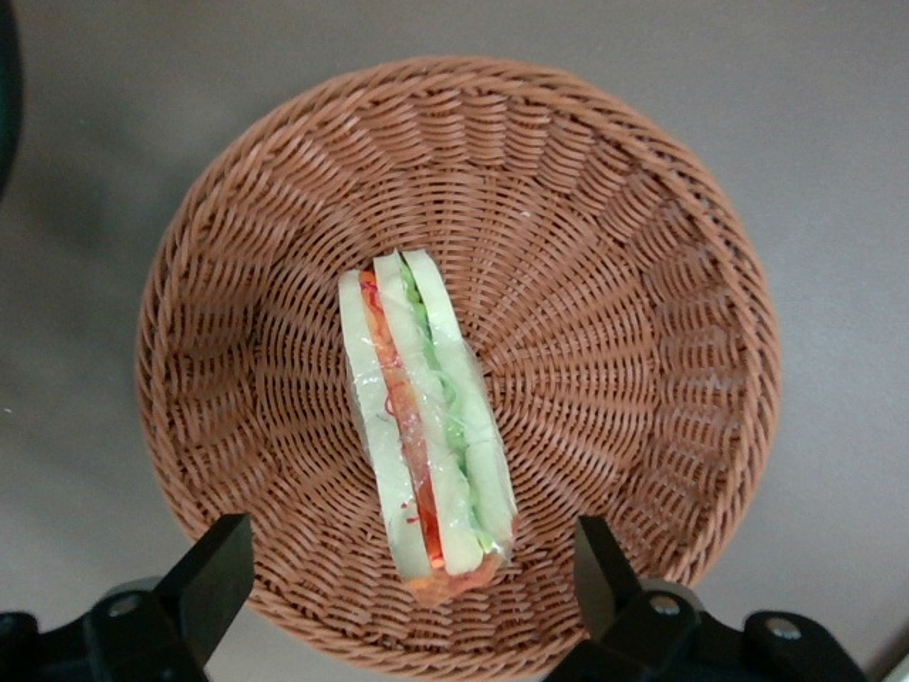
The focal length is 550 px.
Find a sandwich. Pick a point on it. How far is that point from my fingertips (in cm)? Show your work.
Where the fingertips would meet: at (417, 525), depth: about 16.3 cm
Sandwich: at (431, 436), depth: about 20.8 cm
Ahead = object depth - fingertip depth = 20.8 - 16.3 = 4.5 cm
Right of the fingertips: about 0.2 cm
Down from the fingertips: about -1.9 cm
Distance = sqrt(ahead^2 + right^2 + down^2) = sqrt(4.5^2 + 0.2^2 + (-1.9)^2) = 4.9 cm
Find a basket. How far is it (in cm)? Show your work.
Location: (591, 252)
Edge pixels: (182, 524), (726, 201)
Apparent span = sqrt((726 - 182)^2 + (524 - 201)^2) = 633 px
Physical span: about 29.0 cm
Depth = focal length * physical span / apparent span = 550 * 29.0 / 633 = 25.2 cm
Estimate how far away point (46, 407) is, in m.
0.318
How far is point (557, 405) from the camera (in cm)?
28.6
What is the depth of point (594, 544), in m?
0.129
